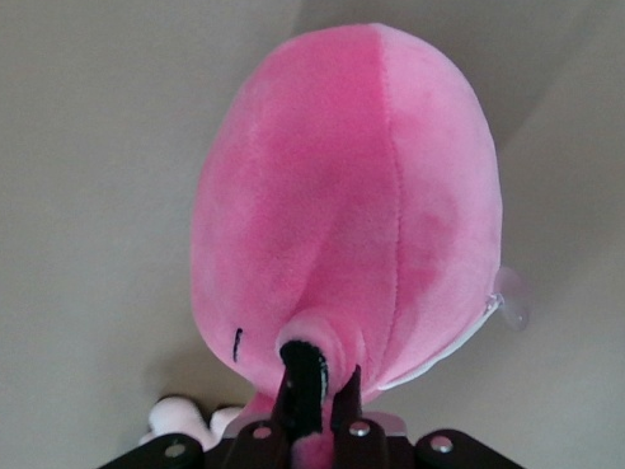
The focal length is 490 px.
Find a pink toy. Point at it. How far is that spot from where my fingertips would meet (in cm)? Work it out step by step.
Where the fingertips would meet: at (322, 390), depth ≈ 16.4 cm
Pink toy: at (347, 225), depth ≈ 15.3 cm
Ahead = object depth - fingertip depth = 15.3 - 16.4 = -1.1 cm
Right of the fingertips ≈ 0.8 cm
Down from the fingertips ≈ -5.5 cm
Total distance = sqrt(ahead^2 + right^2 + down^2) = sqrt((-1.1)^2 + 0.8^2 + (-5.5)^2) = 5.7 cm
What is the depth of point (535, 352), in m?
0.42
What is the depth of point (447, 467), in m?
0.10
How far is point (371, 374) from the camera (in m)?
0.15
